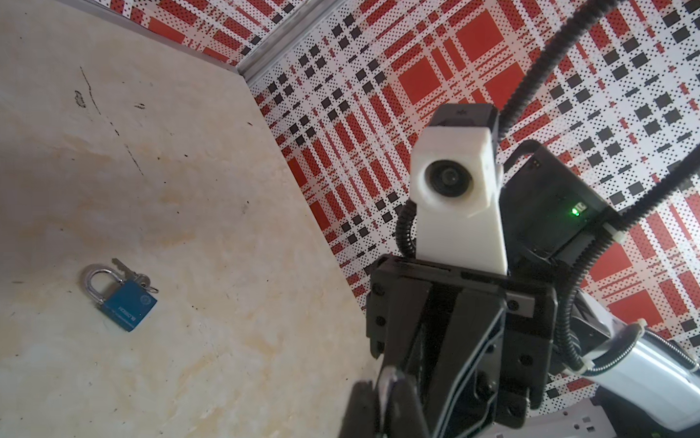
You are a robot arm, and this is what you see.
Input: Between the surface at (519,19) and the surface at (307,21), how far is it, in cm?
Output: Approx. 44.9 cm.
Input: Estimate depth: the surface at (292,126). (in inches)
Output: Approx. 32.1 in.
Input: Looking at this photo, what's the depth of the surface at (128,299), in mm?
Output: Approx. 343 mm.
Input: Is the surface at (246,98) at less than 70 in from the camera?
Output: Yes.
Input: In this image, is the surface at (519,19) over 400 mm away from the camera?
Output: Yes.
